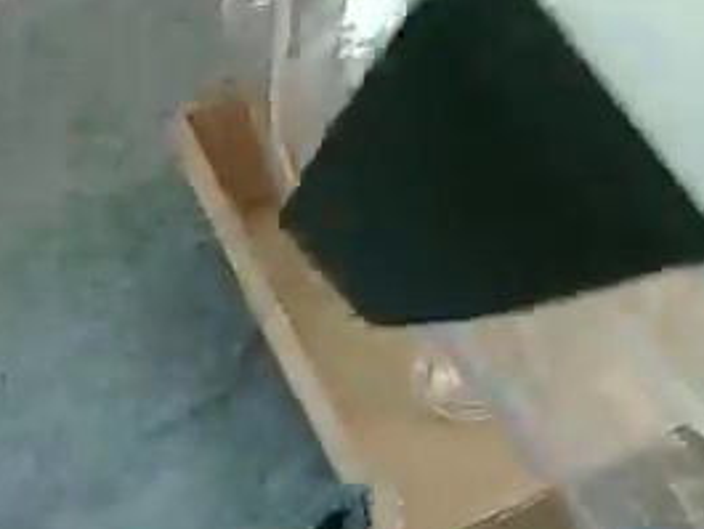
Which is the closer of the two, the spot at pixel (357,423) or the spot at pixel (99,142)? The spot at pixel (357,423)
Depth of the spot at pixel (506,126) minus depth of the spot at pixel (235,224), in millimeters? -225 mm
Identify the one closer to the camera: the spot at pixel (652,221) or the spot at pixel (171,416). The spot at pixel (652,221)
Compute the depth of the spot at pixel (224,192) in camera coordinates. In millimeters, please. 339 mm
